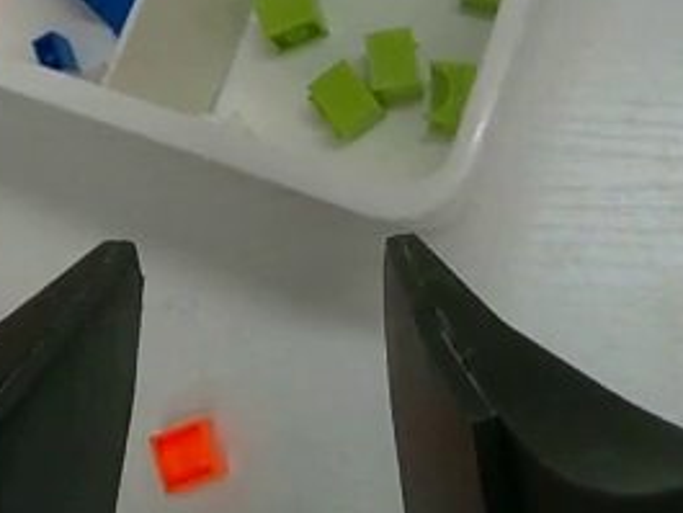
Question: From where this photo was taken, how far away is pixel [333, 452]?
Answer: 27.7 cm

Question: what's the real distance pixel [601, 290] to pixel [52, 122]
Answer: 16.8 cm

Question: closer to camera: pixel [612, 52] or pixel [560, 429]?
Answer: Pixel [560, 429]

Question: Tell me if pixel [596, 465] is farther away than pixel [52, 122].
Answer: No

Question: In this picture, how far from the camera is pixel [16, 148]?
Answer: 30.9 cm

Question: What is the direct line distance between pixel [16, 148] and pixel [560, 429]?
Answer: 26.0 cm

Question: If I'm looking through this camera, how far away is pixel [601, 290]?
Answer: 26.7 cm

